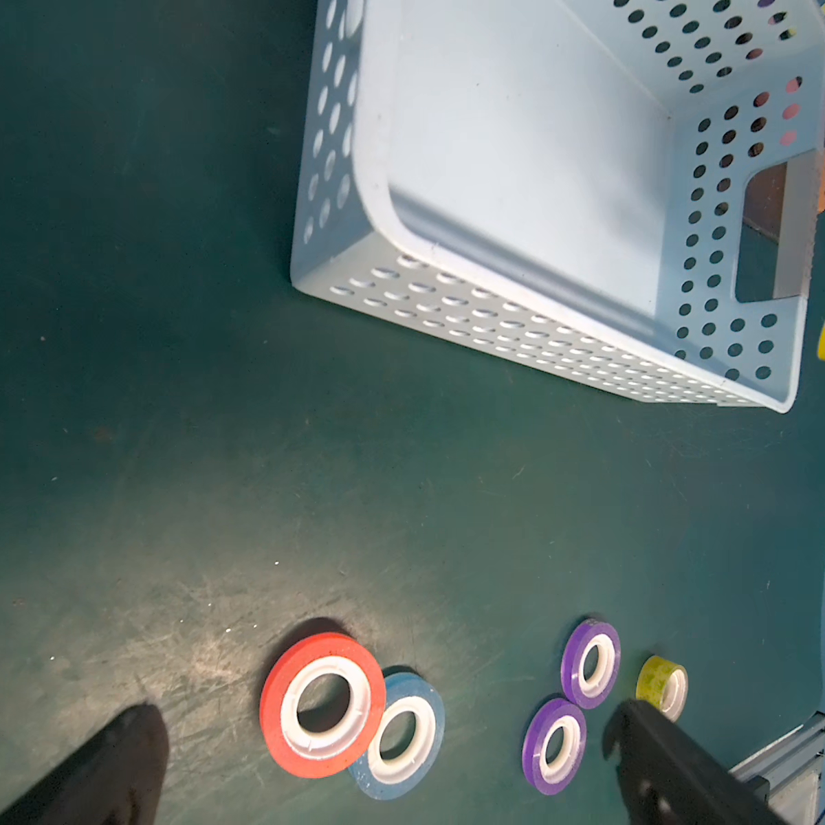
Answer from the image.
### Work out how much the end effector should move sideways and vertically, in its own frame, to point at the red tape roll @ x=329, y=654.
Left: 2.7 cm / down: 7.9 cm

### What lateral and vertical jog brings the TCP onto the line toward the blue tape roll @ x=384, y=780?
Left: 0.4 cm / down: 14.9 cm

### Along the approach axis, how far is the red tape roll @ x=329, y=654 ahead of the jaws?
7.4 cm

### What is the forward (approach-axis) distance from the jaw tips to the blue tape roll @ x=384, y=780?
6.5 cm

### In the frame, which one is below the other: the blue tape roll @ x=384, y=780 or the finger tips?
The blue tape roll @ x=384, y=780

